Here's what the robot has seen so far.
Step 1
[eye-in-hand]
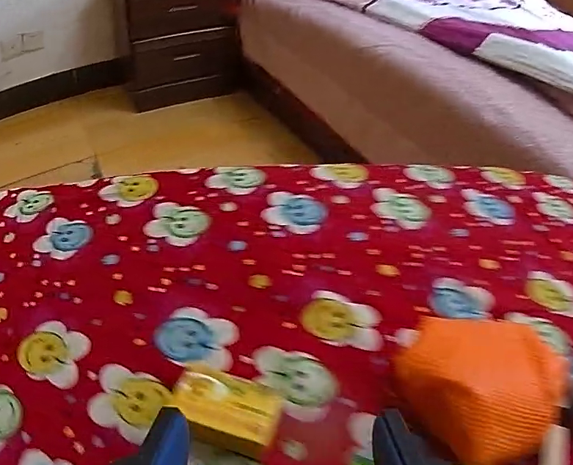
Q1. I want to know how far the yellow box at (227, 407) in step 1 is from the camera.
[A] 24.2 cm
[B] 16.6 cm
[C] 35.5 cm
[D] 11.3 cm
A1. [B]

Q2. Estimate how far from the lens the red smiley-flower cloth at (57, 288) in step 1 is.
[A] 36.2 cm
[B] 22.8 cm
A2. [B]

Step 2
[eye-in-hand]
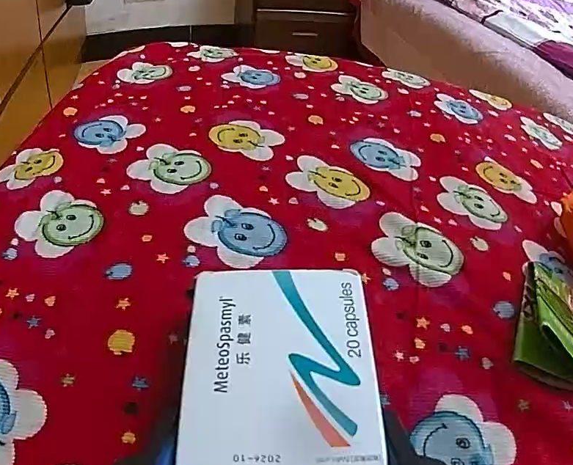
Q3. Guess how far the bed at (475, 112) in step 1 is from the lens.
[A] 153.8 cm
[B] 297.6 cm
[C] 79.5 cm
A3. [C]

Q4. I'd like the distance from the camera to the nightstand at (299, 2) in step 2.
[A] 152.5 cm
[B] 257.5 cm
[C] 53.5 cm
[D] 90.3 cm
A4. [A]

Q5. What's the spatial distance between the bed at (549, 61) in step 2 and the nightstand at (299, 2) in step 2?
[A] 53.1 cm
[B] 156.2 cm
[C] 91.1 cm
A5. [C]

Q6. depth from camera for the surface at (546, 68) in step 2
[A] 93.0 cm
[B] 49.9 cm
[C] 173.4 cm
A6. [A]

